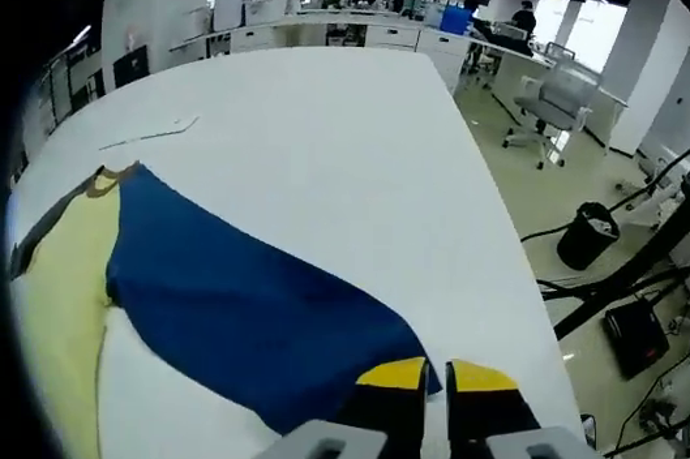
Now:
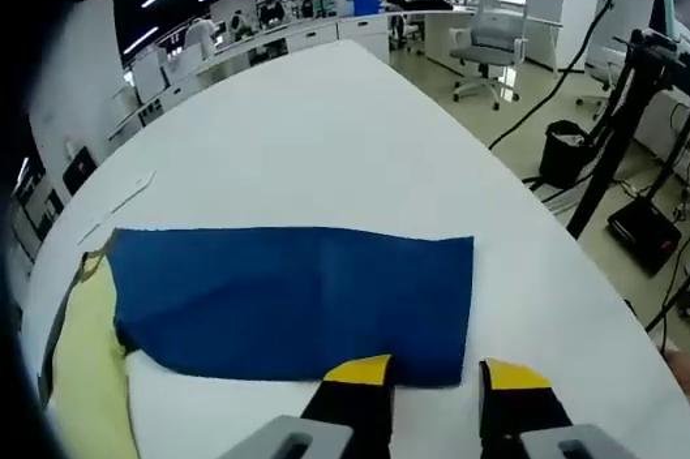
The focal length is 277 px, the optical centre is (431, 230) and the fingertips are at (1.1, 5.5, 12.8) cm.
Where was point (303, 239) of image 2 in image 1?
[306, 280]
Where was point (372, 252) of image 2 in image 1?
[356, 309]
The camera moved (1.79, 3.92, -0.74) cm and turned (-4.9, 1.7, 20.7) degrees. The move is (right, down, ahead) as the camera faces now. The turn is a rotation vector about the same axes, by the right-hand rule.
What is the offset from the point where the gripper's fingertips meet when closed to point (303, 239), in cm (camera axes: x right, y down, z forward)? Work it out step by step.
In image 1: (306, 280)
Lens distortion: too large to triangulate
Estimated depth ~ 17.5 cm
Right of the camera ~ -8.8 cm
Down from the camera ~ 0.6 cm
Offset = (right, down, depth) - fingertips = (-8.8, 0.6, 17.5) - (1.1, 5.5, 12.8) = (-9.9, -4.9, 4.7) cm
Would closing now pinch that exact spot? no
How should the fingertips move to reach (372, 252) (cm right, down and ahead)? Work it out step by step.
In image 1: (356, 309)
Lens distortion: too large to triangulate
Estimated depth ~ 16.9 cm
Right of the camera = (x - centre x) * depth / focal length = (372 - 431) * 16.9 / 277 = -3.6 cm
Down from the camera = (y - centre y) * depth / focal length = (252 - 230) * 16.9 / 277 = 1.3 cm
Offset = (right, down, depth) - fingertips = (-3.6, 1.3, 16.9) - (1.1, 5.5, 12.8) = (-4.7, -4.2, 4.1) cm
Would closing now pinch that exact spot? no
